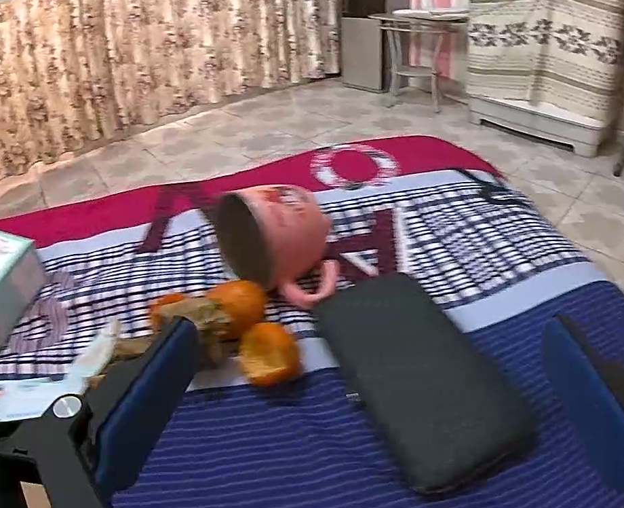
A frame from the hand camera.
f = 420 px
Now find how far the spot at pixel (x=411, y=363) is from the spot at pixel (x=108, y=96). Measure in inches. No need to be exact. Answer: Approximately 92 inches.
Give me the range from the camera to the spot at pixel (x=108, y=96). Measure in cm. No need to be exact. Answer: Approximately 203 centimeters.
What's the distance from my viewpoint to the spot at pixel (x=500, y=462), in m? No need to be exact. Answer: Approximately 0.19 meters.
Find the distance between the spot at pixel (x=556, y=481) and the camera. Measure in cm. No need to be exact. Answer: Approximately 17 centimeters.
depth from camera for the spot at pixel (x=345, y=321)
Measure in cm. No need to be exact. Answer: Approximately 27 centimeters.
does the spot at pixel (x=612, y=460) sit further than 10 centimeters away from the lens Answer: No.
